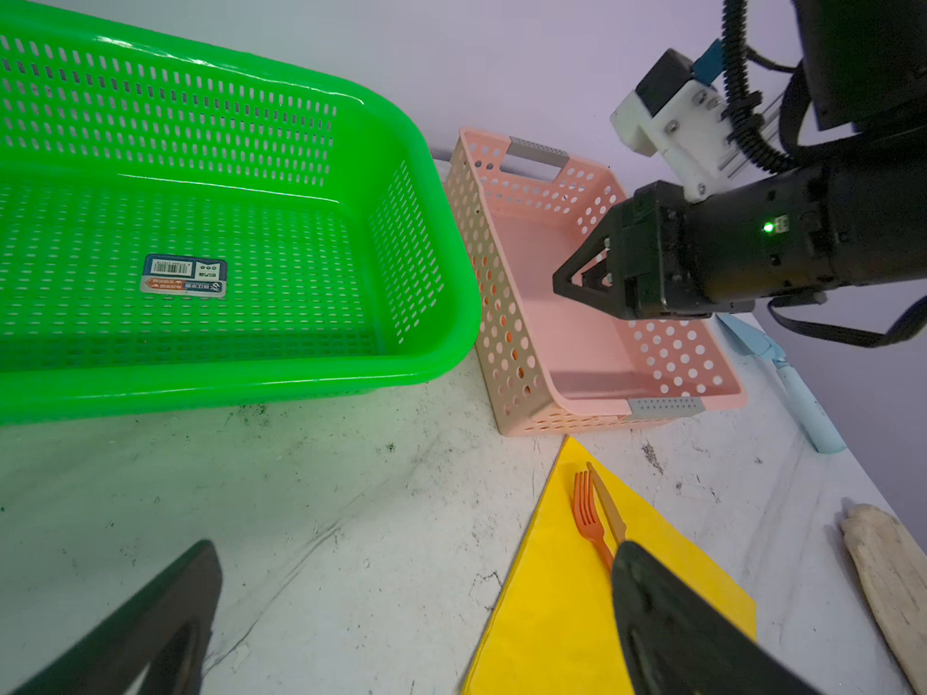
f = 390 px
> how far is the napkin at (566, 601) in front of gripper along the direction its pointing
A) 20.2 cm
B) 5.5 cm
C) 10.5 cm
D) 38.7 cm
C)
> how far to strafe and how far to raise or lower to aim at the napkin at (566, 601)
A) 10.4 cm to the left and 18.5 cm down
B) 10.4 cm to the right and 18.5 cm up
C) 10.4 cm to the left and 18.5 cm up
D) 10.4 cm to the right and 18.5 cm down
D)
